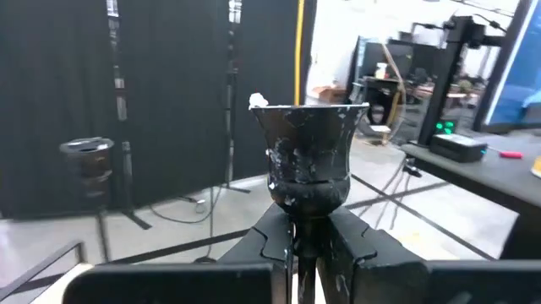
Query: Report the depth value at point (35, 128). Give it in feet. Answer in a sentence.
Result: Point (35, 128) sits about 5.9 ft away.
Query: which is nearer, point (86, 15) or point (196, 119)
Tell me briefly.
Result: Going with point (86, 15).
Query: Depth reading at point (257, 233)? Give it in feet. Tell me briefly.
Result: Maybe 0.2 ft.
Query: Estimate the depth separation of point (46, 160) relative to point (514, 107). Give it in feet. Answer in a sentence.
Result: That's about 4.0 ft.
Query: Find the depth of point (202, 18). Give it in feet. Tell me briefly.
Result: Depth: 6.5 ft.
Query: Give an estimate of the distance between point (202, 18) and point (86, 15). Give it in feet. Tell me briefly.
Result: Roughly 2.4 ft in a straight line.
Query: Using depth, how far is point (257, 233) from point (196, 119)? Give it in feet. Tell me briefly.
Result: Roughly 7.3 ft in a straight line.
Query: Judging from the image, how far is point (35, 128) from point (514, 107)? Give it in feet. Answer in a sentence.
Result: I'd say 8.0 ft.
